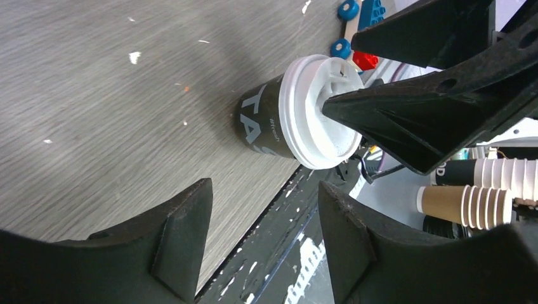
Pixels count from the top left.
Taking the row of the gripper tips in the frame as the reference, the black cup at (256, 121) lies above it.
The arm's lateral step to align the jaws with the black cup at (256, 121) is 0.8 centimetres left.
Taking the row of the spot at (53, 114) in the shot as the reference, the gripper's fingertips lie below it.
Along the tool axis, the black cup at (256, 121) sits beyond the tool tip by 8.2 centimetres.
